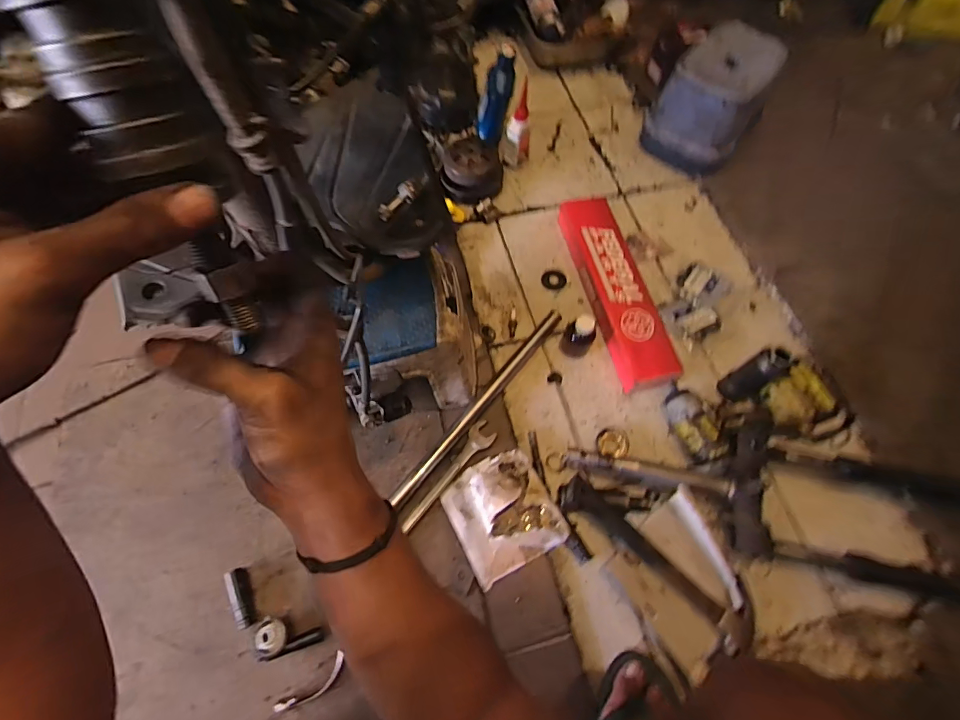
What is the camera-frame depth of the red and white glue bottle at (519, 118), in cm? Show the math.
Opposite edges: (524, 79), (520, 165)
True span parallel to the image plane ≈ 18.7 cm
Apparent span = √((524 - 520)² + (165 - 79)²) = 86 px
Focal length ≈ 460 px
Distance from the camera = focal length × true span / apparent span = 460 × 18.7 / 86 = 100.0 cm
